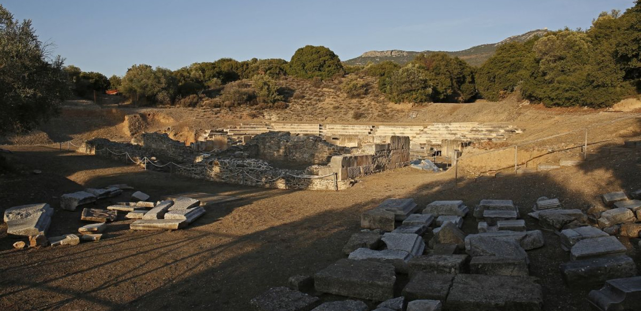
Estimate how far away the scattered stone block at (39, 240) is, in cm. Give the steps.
Opposite edges: (28, 240), (48, 240)
Real span ≈ 34.0 cm
Apparent span = 48 - 28 = 20 px
Focal length ≈ 420 px
Depth = focal length × real span / apparent span = 420 × 34.0 / 20 = 714.0 cm
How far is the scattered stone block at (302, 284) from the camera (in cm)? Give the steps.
Opposite edges: (287, 282), (313, 284)
Real span ≈ 35.7 cm
Apparent span = √((313 - 287)² + (284 - 282)²) = 26 px
Depth = focal length × real span / apparent span = 420 × 35.7 / 26 = 576.7 cm
